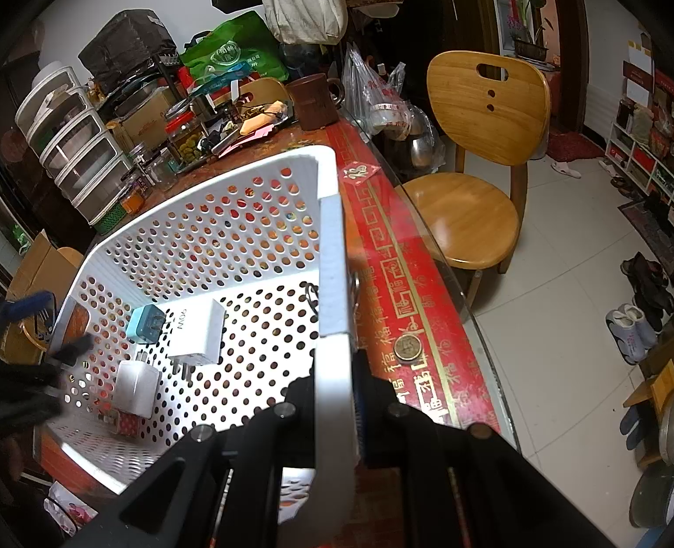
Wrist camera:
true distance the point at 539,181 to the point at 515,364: 125.1 centimeters
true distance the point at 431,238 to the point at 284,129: 49.8 centimeters
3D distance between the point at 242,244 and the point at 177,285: 10.9 centimeters
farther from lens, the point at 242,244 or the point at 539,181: the point at 539,181
